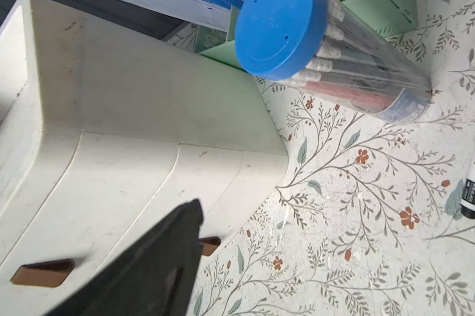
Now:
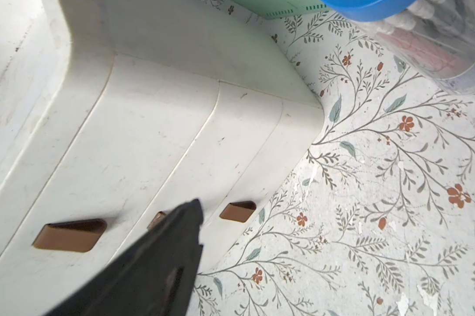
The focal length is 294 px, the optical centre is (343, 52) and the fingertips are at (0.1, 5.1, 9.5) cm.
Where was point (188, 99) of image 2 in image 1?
[147, 163]
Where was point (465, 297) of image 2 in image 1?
[421, 315]
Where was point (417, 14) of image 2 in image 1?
[317, 69]
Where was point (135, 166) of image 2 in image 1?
[99, 218]
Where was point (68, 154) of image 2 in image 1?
[39, 214]
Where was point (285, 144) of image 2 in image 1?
[248, 189]
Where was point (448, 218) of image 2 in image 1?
[402, 240]
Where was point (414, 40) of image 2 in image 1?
[330, 88]
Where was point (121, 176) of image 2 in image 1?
[87, 226]
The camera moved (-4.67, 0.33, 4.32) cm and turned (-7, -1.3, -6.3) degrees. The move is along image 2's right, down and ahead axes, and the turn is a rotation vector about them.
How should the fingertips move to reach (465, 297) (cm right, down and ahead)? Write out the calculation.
In image 1: (421, 315)
Lens distortion: small
Corrected for the turn = (421, 315) rotated by (7, 1.3, 6.3) degrees = (396, 264)
Parallax in x = 396 − 465 = -69 px
Pixels from centre = 396 − 343 = 53 px
Depth = (focal length × move right − pixels from centre × move ahead) ÷ parallax = (294 × (-4.67) − 53 × 4.32) ÷ (-69) = (-1372.98 − 228.96) ÷ (-69) = -1601.94 ÷ (-69) = 23.2 cm
Right of the camera ≈ 9.6 cm
Down from the camera ≈ 18.1 cm
From the fingertips = (right, down, depth) − fingertips = (9.6, 18.1, 23.2) − (0.1, 5.1, 9.5) = (9.5, 13.0, 13.7) cm
Between the fingers? no
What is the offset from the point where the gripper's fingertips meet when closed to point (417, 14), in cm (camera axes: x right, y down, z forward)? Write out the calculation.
In image 1: (317, 69)
Lens distortion: small
Corrected for the turn = (317, 69) rotated by (7, 1.3, 6.3) degrees = (324, 31)
Parallax in x = 324 − 417 = -93 px
Pixels from centre = 324 − 343 = -19 px
Depth = (focal length × move right − pixels from centre × move ahead) ÷ parallax = (294 × (-4.67) − (-19) × 4.32) ÷ (-93) = (-1372.98 − (-82.08)) ÷ (-93) = -1290.9 ÷ (-93) = 13.9 cm
Right of the camera = (x − centre x) × depth ÷ focal length = (417 − 343) × 13.9 ÷ 294 = 3.5 cm
Down from the camera = (y − centre y) × depth ÷ focal length = (14 − 52) × 13.9 ÷ 294 = -1.8 cm
From the fingertips = (right, down, depth) − fingertips = (3.5, -1.8, 13.9) − (0.1, 5.1, 9.5) = (3.4, -6.9, 4.4) cm
Between the fingers? no
